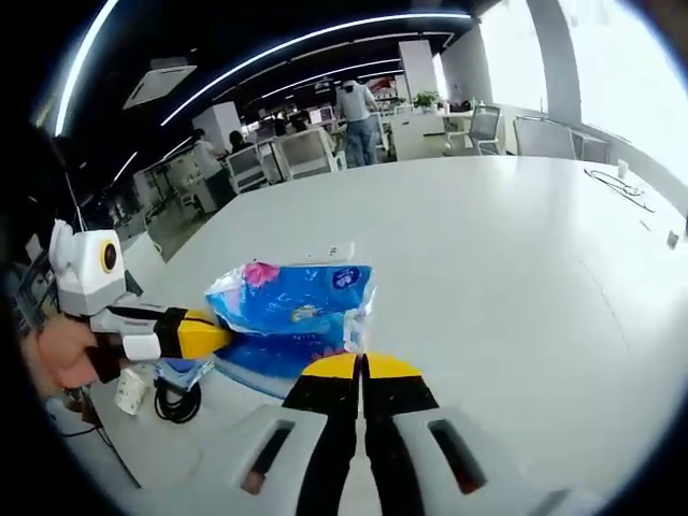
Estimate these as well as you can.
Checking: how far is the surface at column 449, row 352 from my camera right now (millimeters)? roughly 233 millimeters
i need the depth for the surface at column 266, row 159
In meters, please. roughly 3.189 meters
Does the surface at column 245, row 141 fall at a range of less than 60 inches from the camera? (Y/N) N
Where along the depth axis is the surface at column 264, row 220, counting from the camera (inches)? roughly 26.6 inches
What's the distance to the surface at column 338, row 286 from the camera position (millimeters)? roughly 157 millimeters
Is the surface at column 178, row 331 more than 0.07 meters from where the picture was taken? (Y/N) Y
